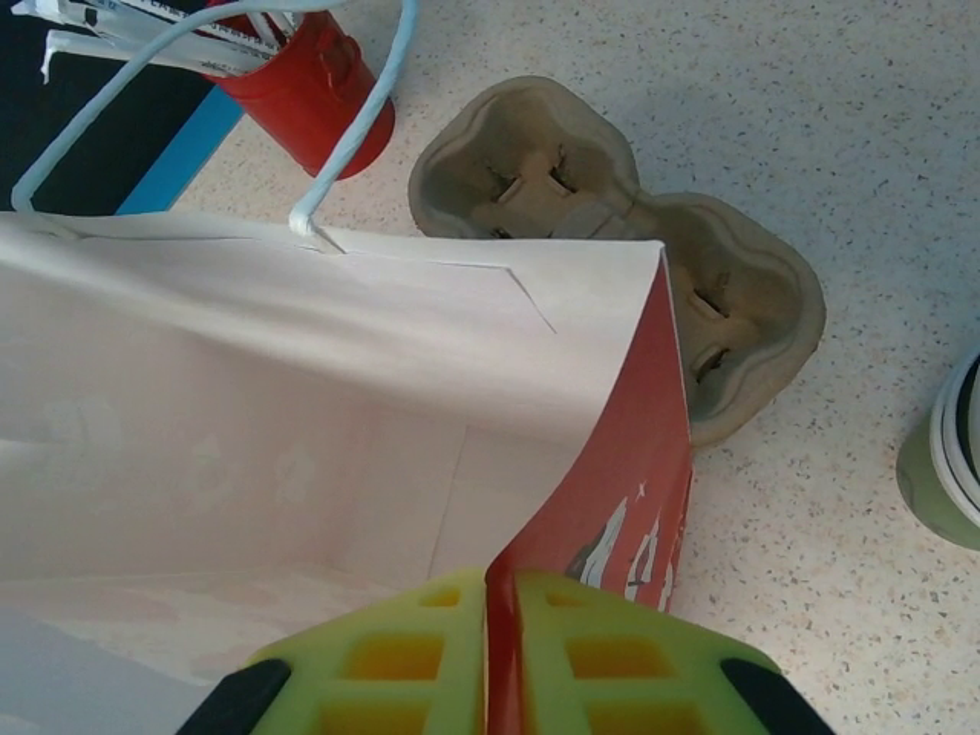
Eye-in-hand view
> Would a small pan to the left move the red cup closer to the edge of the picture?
No.
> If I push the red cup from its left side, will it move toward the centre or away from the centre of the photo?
Toward the centre.
